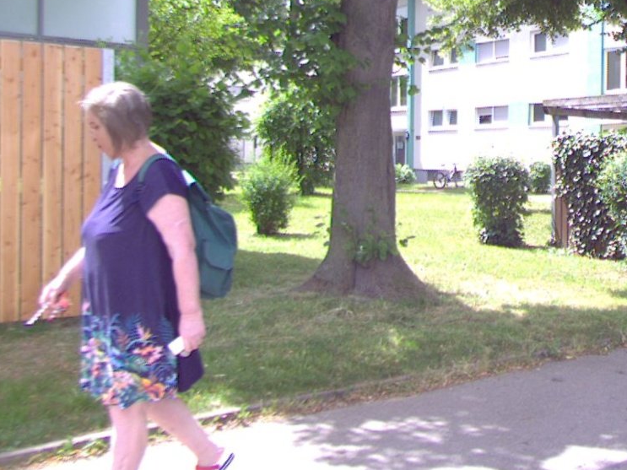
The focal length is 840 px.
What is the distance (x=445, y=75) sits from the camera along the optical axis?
36.1 meters

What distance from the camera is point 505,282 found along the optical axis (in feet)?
29.3

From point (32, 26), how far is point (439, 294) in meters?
5.77

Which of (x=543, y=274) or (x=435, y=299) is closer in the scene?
(x=435, y=299)

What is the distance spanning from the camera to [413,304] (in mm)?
7130

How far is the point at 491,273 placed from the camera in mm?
9424

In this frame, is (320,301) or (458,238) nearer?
(320,301)

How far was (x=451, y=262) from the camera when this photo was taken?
10312 millimetres

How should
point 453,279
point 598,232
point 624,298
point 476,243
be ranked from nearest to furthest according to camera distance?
point 624,298 < point 453,279 < point 598,232 < point 476,243

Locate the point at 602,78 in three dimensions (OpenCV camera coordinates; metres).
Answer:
(10.14, -5.29, 28.00)

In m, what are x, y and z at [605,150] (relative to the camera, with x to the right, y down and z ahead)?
(4.05, -1.11, 11.09)

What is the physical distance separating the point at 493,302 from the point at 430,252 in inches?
153

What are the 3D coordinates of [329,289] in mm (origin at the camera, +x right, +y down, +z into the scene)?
(172, 454, 7363)

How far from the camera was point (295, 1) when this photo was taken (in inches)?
301

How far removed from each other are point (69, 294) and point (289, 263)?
6.26 m

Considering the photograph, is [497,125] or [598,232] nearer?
[598,232]

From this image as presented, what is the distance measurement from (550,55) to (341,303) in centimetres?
2596

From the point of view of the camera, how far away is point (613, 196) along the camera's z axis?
9.77m

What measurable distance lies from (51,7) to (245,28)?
391 centimetres

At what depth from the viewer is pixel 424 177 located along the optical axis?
125 feet

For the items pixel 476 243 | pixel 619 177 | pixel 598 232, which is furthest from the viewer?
pixel 476 243

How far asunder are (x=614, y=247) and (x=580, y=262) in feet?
3.42

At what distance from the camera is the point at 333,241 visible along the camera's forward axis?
24.5ft
